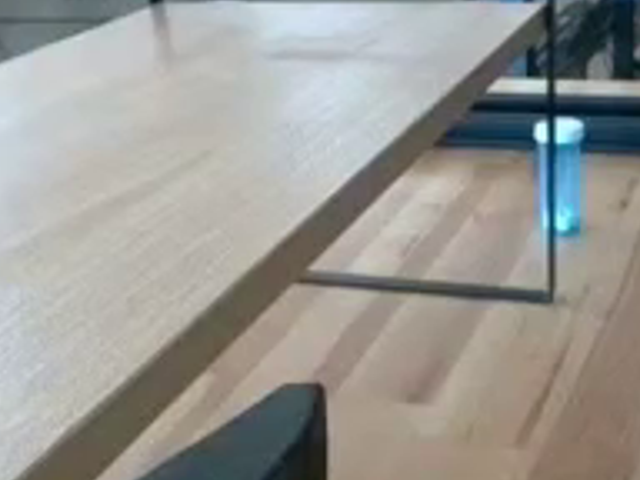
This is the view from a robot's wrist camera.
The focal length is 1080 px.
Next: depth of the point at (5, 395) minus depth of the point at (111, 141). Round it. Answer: -14 cm
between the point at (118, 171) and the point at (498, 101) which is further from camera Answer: the point at (498, 101)
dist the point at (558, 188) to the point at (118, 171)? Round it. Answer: 35 cm
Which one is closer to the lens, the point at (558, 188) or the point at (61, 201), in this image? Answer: the point at (61, 201)
